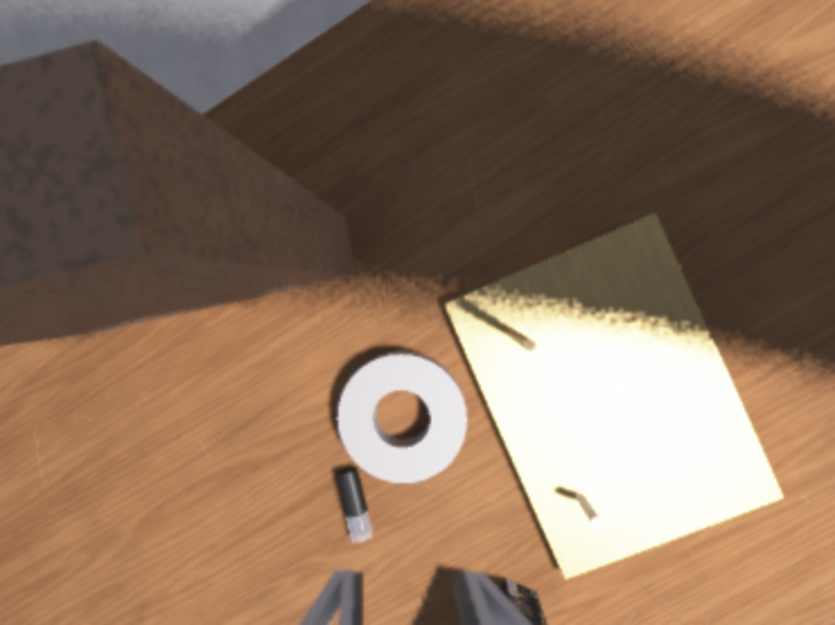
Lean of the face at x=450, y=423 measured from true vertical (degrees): 90
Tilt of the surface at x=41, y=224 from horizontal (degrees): 0
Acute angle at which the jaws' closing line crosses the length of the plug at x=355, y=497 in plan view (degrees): 75
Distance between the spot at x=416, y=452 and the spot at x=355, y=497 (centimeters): 5
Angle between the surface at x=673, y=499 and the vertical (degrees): 90
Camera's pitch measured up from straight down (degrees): 3
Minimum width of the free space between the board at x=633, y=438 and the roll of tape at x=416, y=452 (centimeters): 1
